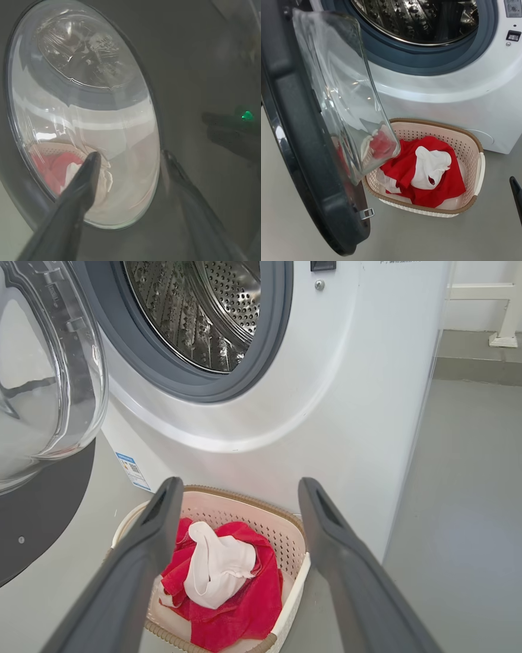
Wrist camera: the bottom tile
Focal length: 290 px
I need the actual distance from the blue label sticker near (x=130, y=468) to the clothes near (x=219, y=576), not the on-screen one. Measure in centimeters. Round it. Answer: 41 cm
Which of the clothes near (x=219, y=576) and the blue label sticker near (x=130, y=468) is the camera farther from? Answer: the blue label sticker
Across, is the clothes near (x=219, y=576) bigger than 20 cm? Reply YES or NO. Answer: NO
